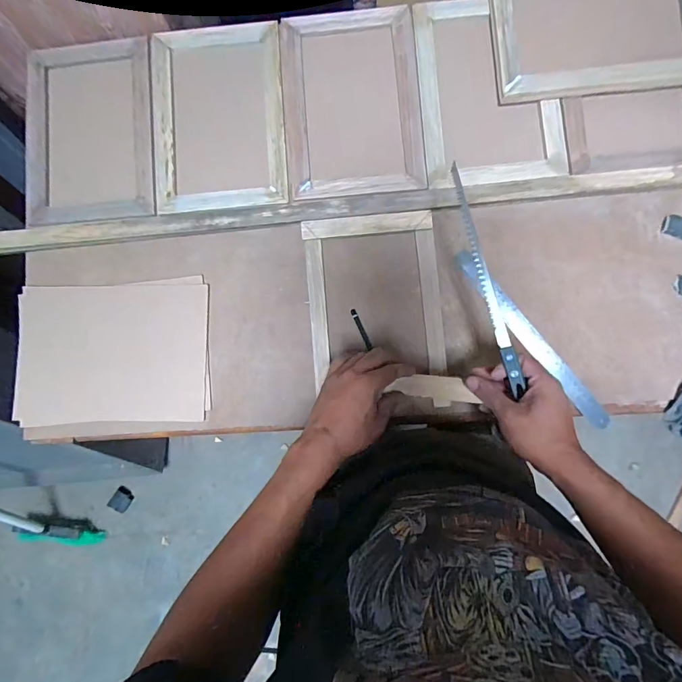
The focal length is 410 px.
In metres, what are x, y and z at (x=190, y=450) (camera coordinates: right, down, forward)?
(-0.505, 0.367, 1.368)

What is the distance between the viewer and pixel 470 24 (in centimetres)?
62.6

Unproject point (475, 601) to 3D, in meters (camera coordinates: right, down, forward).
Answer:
(0.090, 0.175, 0.273)

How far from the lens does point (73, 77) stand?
0.684m

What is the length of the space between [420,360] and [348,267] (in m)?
0.178

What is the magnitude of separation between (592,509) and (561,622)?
7.29 inches

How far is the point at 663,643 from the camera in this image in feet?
0.718

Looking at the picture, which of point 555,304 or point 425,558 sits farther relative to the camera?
point 555,304

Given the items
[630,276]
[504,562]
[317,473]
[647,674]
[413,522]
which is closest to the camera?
[647,674]

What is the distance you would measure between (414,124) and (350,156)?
109 mm

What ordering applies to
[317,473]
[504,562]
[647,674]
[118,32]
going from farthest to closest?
[118,32] → [317,473] → [504,562] → [647,674]

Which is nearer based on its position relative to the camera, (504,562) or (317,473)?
(504,562)

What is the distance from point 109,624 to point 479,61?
189.1cm

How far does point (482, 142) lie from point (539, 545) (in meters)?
0.557

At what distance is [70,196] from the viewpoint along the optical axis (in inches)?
26.18

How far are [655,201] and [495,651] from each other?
0.649 meters

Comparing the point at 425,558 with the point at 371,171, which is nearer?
the point at 425,558

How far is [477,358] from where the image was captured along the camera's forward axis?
60.6 centimetres

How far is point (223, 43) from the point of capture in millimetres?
658

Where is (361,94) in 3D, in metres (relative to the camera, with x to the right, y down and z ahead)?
(0.033, -0.394, 0.651)

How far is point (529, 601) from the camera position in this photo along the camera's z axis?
10.33 inches

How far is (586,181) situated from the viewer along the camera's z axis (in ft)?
1.949

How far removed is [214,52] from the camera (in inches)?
25.99
